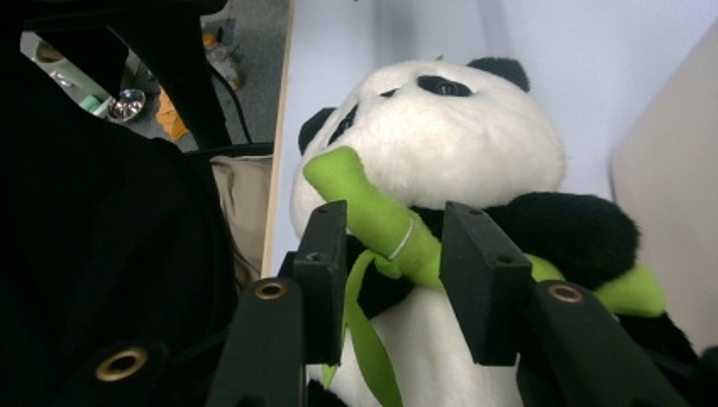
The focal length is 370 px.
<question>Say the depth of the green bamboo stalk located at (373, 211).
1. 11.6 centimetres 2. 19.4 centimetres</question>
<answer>1. 11.6 centimetres</answer>
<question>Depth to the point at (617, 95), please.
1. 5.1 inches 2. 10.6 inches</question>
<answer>2. 10.6 inches</answer>
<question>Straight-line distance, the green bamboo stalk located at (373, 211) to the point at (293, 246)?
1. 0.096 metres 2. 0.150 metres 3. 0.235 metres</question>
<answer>2. 0.150 metres</answer>
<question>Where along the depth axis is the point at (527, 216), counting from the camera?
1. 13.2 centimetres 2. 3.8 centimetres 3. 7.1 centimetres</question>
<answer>1. 13.2 centimetres</answer>
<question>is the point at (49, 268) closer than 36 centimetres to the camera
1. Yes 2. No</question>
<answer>1. Yes</answer>
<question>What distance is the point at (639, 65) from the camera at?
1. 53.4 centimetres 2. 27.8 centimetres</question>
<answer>2. 27.8 centimetres</answer>
